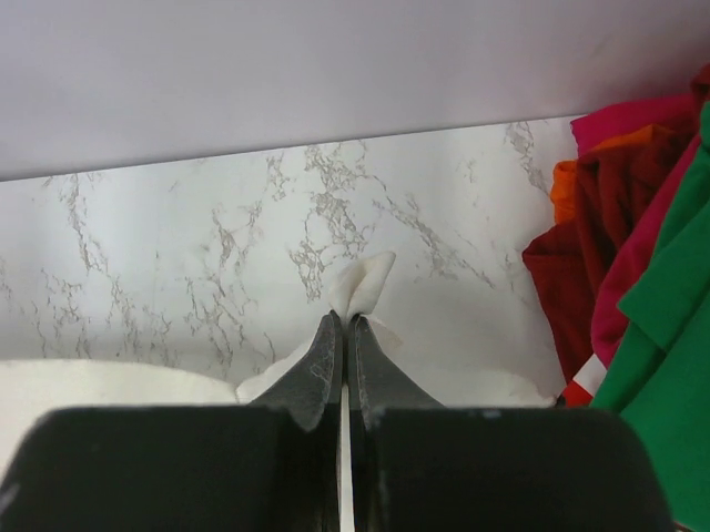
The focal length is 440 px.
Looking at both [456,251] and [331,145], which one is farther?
[331,145]

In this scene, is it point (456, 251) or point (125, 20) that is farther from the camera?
point (456, 251)

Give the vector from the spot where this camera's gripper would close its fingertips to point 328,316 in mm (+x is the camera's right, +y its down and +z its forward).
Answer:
(-6, -5, -6)

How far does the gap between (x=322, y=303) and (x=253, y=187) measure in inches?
4.86

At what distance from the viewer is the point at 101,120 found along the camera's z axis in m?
0.343

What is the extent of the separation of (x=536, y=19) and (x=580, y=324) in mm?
187

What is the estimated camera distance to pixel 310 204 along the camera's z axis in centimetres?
37.3

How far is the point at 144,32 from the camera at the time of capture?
247 millimetres

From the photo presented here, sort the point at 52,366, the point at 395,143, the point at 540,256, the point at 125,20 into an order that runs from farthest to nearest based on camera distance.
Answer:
1. the point at 52,366
2. the point at 395,143
3. the point at 540,256
4. the point at 125,20

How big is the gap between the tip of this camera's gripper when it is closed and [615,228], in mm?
183

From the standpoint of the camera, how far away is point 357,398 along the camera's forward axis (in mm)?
81

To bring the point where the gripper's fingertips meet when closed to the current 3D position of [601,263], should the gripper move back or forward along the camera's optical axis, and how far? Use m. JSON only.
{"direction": "forward", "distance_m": 0.111}

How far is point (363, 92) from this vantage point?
308 millimetres

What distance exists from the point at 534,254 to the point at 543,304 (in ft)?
0.116

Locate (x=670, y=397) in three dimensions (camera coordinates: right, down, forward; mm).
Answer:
(125, 51, 168)

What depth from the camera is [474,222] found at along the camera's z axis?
0.340 meters

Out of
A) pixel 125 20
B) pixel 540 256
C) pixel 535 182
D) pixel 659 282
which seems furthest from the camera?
pixel 535 182

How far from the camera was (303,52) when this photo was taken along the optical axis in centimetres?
26.6

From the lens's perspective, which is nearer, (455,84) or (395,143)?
(455,84)

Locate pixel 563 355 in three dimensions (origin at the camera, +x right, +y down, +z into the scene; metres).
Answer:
(0.144, 0.060, 0.295)

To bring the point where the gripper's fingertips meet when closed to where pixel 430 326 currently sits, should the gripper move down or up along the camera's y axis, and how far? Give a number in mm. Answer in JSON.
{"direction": "down", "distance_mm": 25}

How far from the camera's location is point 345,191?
368 millimetres

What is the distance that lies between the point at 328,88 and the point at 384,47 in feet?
0.185

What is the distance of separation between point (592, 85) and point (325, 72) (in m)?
0.186

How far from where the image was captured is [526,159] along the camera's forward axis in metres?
0.339

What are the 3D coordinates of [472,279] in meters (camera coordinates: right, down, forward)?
(0.091, 0.010, 0.333)

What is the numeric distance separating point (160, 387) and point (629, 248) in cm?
35.5
